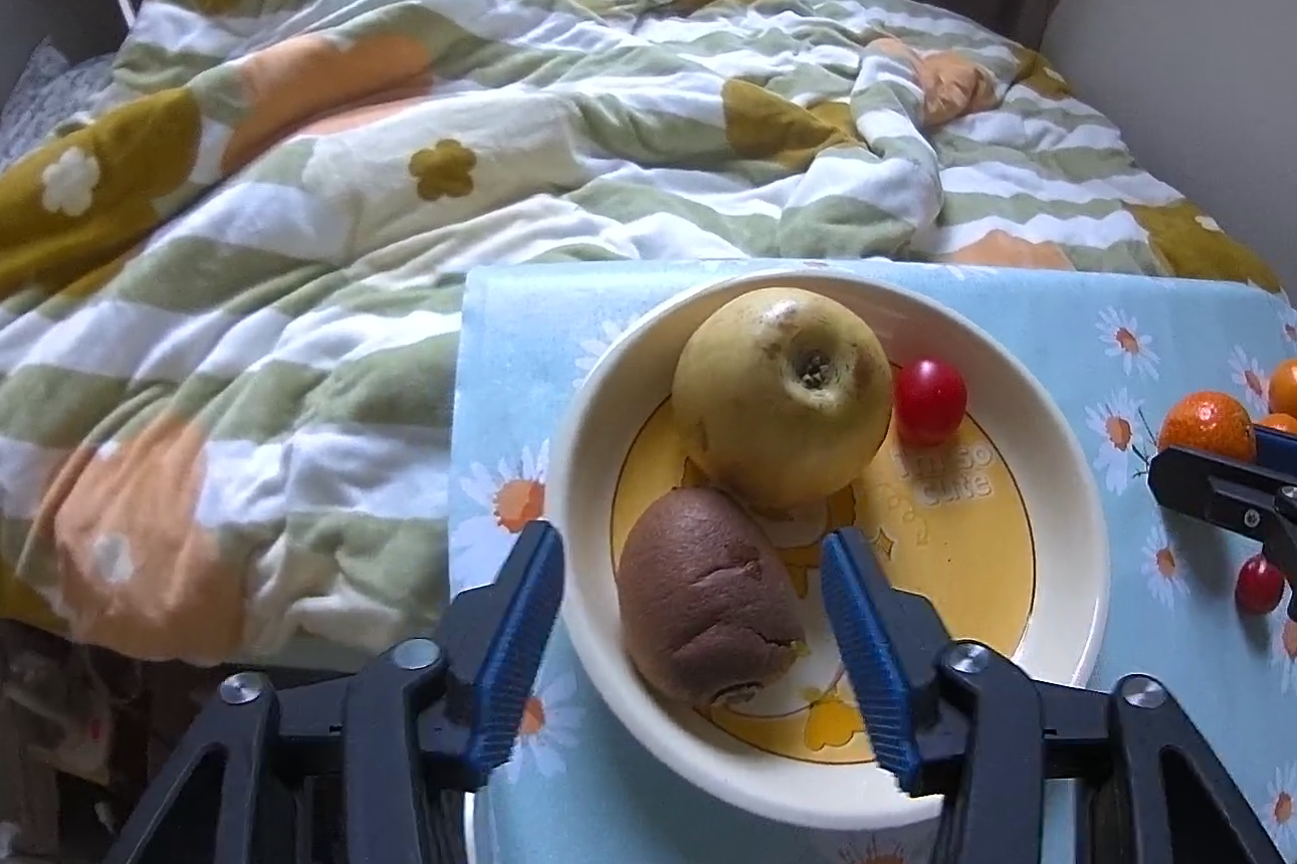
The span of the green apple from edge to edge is 6.7 centimetres.
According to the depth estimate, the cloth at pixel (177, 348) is 40.5 centimetres from the camera.
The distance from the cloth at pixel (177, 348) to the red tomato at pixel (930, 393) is 57.7 centimetres.
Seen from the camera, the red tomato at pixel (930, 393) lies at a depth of 22.2 centimetres.
